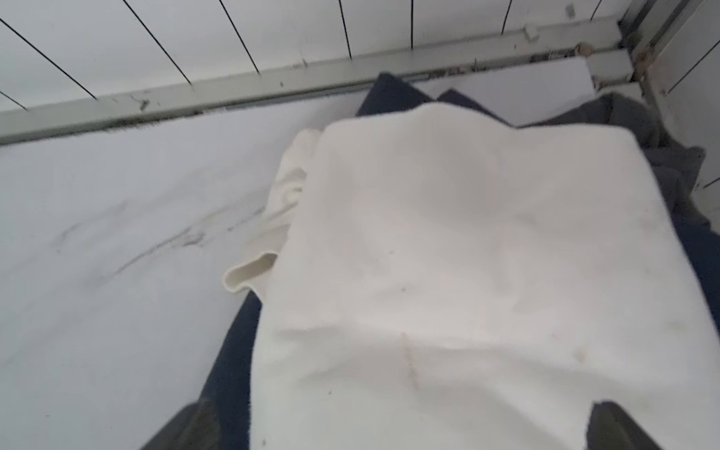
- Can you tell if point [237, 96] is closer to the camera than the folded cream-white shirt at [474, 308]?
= Nope
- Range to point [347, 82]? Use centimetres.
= 36.0
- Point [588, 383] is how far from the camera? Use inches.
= 7.4
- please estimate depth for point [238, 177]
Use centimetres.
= 35.1
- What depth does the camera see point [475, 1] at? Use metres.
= 0.325
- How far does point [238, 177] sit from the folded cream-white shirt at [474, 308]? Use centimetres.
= 21.2
